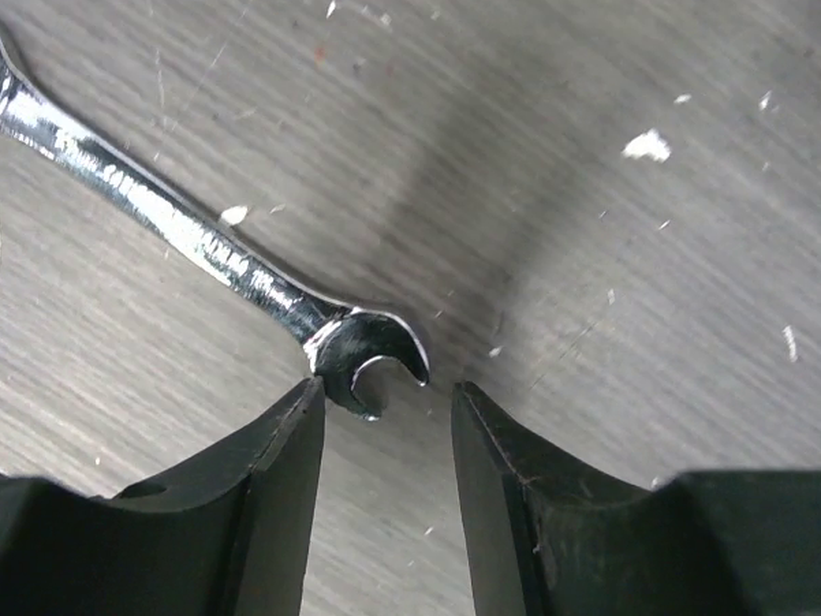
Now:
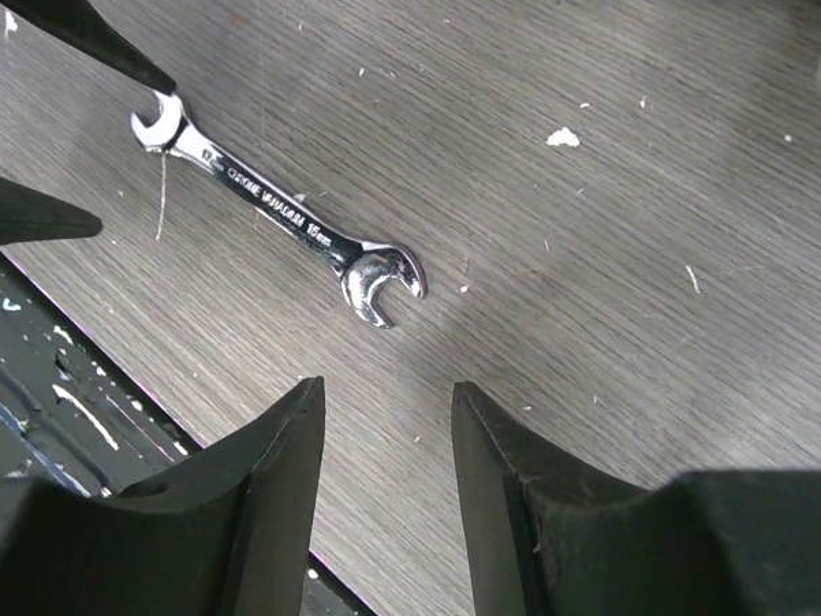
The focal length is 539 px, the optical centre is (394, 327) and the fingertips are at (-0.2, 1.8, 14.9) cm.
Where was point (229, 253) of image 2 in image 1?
[127, 293]
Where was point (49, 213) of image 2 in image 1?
out of view
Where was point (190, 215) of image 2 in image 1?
[48, 231]
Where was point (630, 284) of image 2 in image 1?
[712, 349]
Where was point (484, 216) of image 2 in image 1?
[527, 254]
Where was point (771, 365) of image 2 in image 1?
out of view
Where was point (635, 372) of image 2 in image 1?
[706, 451]
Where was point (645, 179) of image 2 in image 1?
[751, 213]
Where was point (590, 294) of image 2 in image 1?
[661, 360]
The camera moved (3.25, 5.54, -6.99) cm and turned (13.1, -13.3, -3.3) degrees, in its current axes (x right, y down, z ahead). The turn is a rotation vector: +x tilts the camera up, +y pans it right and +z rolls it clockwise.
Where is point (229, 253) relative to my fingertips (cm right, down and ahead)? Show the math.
In image 1: (127, 293)
Lens distortion: small
With the camera's turn undone = (127, 293) rotated by (-13.1, 13.3, 3.3) degrees = (267, 404)
Disparity in y = 404 − 253 = 151 px
Pixels from centre = 404 − 327 = 77 px
Depth = (focal length × move down − pixels from centre × move ahead) ÷ disparity = (539 × 5.54 − 77 × (-6.99)) ÷ 151 = (2986.06 − (-538.23)) ÷ 151 = 3524.29 ÷ 151 = 23.3 cm
Right of the camera = (x − centre x) × depth ÷ focal length = (229 − 394) × 23.3 ÷ 539 = -7.1 cm
Down from the camera = (y − centre y) × depth ÷ focal length = (253 − 327) × 23.3 ÷ 539 = -3.2 cm
Offset = (right, down, depth) − fingertips = (-7.1, -3.2, 23.3) − (-0.2, 1.8, 14.9) = (-6.9, -5.0, 8.4) cm
Between the fingers? no
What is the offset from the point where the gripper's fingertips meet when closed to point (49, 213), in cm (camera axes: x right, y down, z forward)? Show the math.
In image 1: out of view, so can't triangulate
Estimated depth ≈ 19.8 cm
Right of the camera = (x − centre x) × depth ÷ focal length = (49 − 394) × 19.8 ÷ 539 = -12.7 cm
Down from the camera = (y − centre y) × depth ÷ focal length = (213 − 327) × 19.8 ÷ 539 = -4.2 cm
Offset = (right, down, depth) − fingertips = (-12.7, -4.2, 19.8) − (-0.2, 1.8, 14.9) = (-12.5, -6.0, 4.9) cm
Between the fingers? no
